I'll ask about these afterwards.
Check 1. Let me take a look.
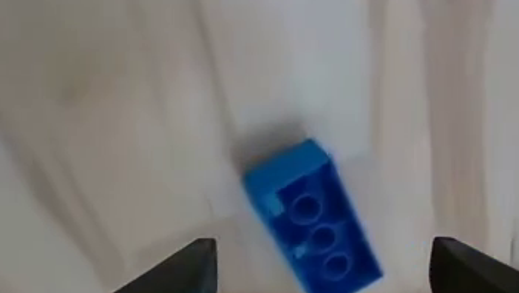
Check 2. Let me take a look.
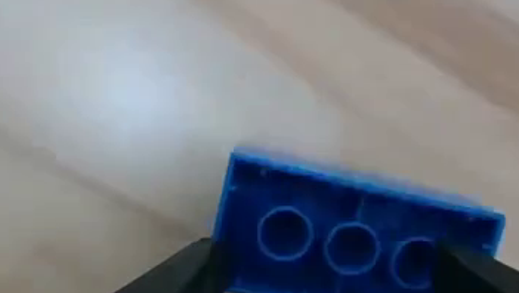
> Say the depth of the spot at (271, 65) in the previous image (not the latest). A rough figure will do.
The spot at (271, 65) in the previous image (not the latest) sits 0.17 meters from the camera.
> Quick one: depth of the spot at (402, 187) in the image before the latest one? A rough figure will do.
Along the camera's viewing axis, the spot at (402, 187) in the image before the latest one is 0.21 meters out.
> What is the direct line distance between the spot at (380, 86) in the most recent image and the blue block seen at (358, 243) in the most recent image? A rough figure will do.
distance from the spot at (380, 86) in the most recent image to the blue block seen at (358, 243) in the most recent image is roughly 0.05 meters
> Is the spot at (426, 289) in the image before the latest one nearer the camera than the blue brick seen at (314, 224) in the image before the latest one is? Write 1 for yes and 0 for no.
0
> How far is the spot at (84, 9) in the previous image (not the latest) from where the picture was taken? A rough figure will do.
Along the camera's viewing axis, the spot at (84, 9) in the previous image (not the latest) is 0.15 meters out.
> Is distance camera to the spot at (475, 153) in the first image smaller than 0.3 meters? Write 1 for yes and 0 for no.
1
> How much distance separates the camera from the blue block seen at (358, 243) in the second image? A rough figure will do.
Along the camera's viewing axis, the blue block seen at (358, 243) in the second image is 0.11 meters out.
